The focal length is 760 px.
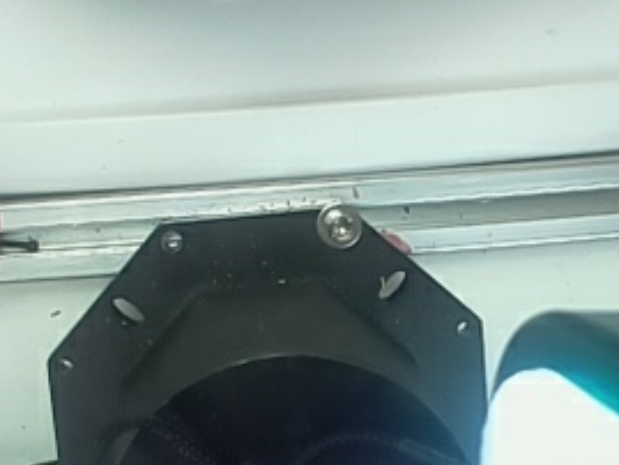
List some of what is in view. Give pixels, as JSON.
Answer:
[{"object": "white tray", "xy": [247, 51]}, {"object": "metal rail", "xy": [408, 226]}]

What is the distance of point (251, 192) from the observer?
0.926 feet

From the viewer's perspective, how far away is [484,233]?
0.29 meters

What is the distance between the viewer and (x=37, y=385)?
28.3cm

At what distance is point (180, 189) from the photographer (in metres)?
0.28

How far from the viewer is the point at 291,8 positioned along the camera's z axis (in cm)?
27.8

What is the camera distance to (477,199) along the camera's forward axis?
0.29m

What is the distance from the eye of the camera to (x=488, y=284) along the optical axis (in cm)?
29.6
